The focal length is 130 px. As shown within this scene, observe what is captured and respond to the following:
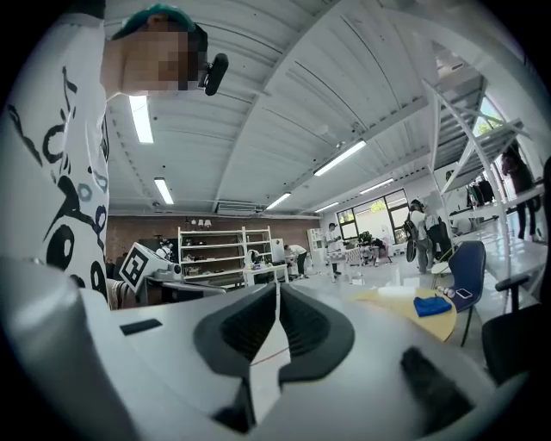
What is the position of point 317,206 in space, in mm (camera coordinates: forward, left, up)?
(5518, -1720, 607)

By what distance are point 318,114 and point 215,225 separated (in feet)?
15.29

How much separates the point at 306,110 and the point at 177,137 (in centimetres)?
212.2

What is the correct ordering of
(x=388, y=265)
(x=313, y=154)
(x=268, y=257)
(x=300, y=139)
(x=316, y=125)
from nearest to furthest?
1. (x=316, y=125)
2. (x=300, y=139)
3. (x=313, y=154)
4. (x=388, y=265)
5. (x=268, y=257)

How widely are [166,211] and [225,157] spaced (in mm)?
3338

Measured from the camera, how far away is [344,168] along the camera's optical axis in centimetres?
334.1

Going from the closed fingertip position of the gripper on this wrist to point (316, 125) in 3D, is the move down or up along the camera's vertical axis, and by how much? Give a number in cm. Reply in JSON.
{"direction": "up", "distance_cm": 153.7}

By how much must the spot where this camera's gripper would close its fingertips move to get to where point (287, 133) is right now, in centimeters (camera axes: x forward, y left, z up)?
(195.6, -18.6, 159.3)

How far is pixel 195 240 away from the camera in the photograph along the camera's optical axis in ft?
13.09

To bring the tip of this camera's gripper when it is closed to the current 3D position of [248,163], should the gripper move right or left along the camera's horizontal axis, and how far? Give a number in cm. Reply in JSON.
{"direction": "left", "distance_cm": 65.2}

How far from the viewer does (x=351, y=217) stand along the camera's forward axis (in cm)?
520.0

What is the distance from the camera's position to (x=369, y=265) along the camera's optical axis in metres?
4.01

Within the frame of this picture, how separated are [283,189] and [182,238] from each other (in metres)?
3.77

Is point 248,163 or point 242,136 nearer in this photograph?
point 242,136

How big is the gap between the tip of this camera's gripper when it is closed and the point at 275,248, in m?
5.07

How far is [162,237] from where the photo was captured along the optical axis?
349.1 centimetres

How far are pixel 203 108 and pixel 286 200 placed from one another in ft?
13.54

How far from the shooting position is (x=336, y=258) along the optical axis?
313.6 centimetres

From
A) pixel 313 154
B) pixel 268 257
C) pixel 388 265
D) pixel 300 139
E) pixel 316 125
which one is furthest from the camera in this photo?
pixel 268 257

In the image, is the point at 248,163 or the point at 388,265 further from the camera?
the point at 388,265

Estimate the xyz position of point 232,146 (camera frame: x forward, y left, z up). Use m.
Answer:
(2.146, 0.851, 1.361)

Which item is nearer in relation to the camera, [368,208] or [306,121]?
[306,121]

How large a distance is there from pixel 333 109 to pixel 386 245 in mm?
4540

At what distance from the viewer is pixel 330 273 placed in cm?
430.1

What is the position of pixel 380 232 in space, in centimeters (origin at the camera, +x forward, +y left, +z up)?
(470.2, -442.1, -55.2)

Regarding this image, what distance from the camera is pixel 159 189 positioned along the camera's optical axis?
7.339 ft

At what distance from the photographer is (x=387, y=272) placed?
2.82 meters
